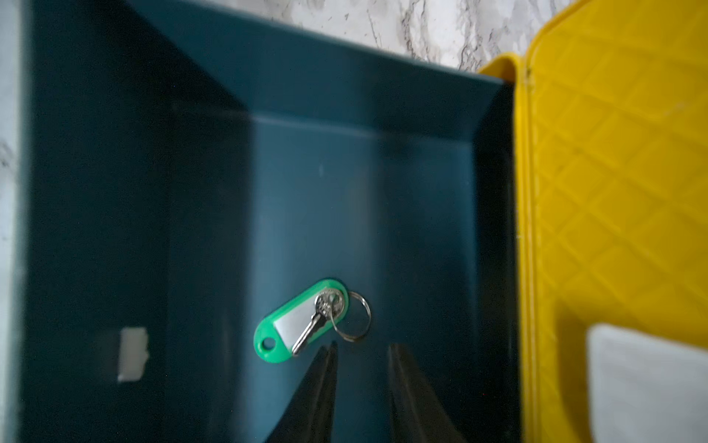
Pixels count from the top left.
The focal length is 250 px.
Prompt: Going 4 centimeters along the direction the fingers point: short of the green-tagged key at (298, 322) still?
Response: No

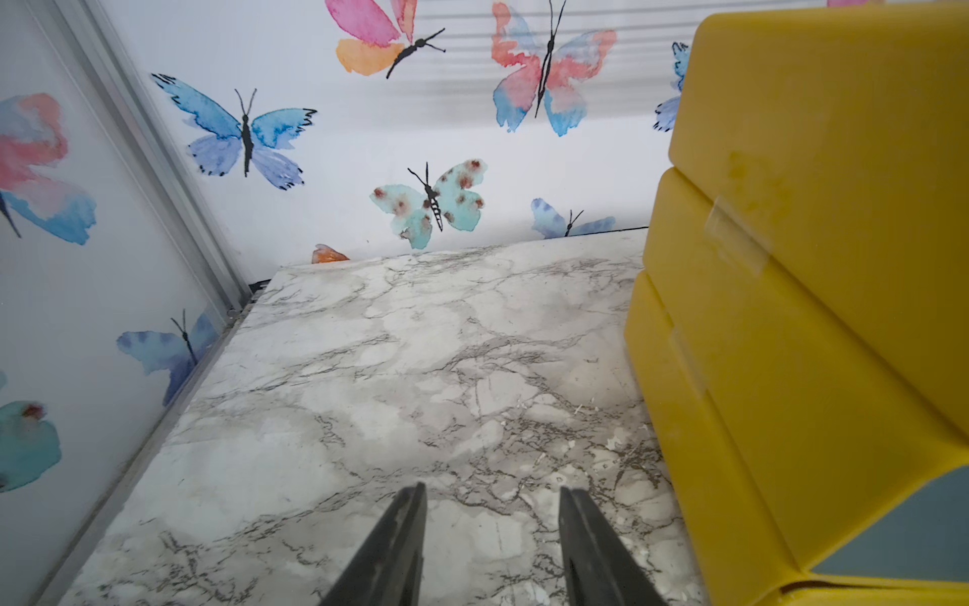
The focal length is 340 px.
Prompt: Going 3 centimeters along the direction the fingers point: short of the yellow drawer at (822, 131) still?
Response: Yes

